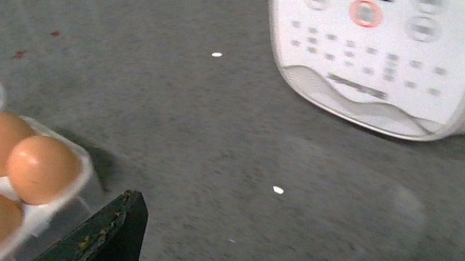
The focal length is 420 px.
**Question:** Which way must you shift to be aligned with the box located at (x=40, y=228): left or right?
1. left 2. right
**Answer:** 1

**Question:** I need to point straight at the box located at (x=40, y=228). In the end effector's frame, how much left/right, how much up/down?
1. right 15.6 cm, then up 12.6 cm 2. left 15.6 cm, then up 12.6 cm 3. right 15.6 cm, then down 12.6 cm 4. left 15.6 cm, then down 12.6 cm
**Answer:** 4

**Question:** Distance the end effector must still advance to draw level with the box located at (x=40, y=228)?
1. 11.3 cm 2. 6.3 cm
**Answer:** 1

